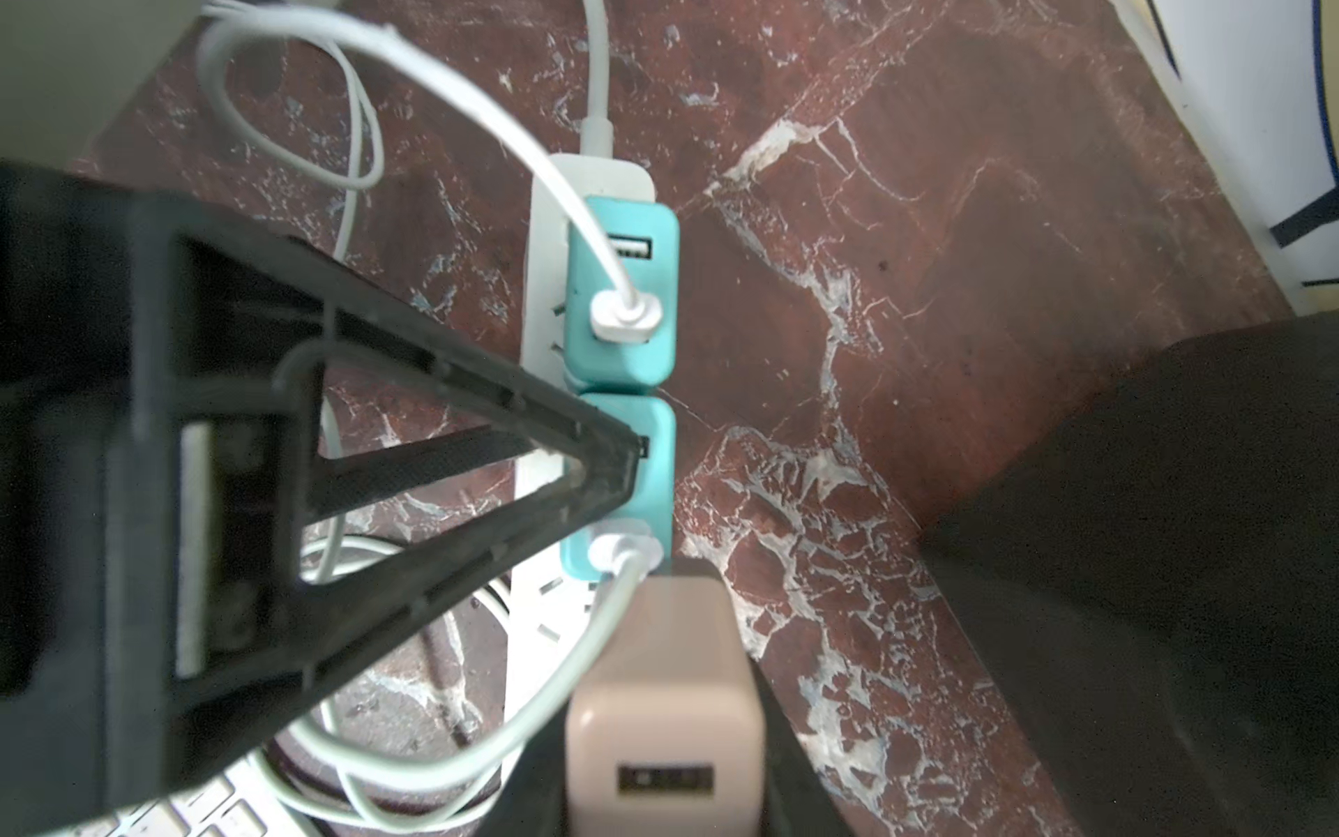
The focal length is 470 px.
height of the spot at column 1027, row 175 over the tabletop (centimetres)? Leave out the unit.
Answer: 0.0
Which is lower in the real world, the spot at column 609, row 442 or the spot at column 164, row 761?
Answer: spot at column 609, row 442
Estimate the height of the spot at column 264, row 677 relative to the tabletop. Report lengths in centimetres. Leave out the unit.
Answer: 11.4
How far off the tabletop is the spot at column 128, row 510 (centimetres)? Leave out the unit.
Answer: 12.8
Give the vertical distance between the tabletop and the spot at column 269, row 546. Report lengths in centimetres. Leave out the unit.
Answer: 11.4
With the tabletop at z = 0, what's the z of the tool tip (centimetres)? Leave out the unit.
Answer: 8.3
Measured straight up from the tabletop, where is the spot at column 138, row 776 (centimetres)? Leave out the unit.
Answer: 12.1
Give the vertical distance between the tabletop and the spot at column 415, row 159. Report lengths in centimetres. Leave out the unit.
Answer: 0.0
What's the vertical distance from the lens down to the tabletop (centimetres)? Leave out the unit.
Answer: 17.9
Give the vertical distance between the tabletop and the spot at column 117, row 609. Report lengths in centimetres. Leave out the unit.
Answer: 12.6
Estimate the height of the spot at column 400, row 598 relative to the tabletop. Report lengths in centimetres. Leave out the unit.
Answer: 10.2
